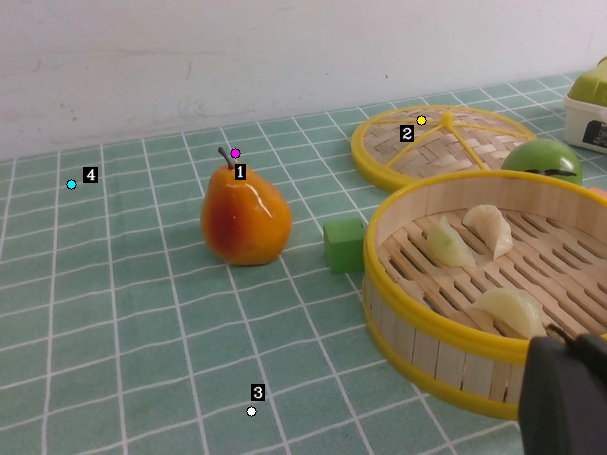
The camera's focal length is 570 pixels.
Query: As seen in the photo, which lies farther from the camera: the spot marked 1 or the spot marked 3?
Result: spot marked 1
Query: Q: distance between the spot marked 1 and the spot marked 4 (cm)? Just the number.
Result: 18.4
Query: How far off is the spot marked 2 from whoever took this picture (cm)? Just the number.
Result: 66.9
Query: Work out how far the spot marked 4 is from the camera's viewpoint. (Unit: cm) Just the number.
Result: 65.3
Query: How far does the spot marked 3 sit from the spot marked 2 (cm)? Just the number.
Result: 41.9
